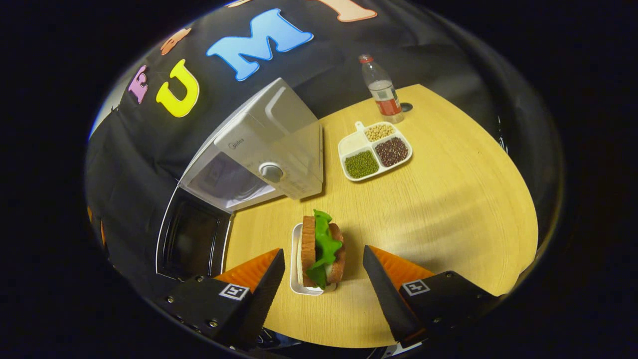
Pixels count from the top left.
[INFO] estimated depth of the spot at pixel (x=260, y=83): 45.3 centimeters
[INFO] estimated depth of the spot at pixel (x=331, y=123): 51.7 centimeters
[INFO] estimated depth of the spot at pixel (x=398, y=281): 7.5 centimeters
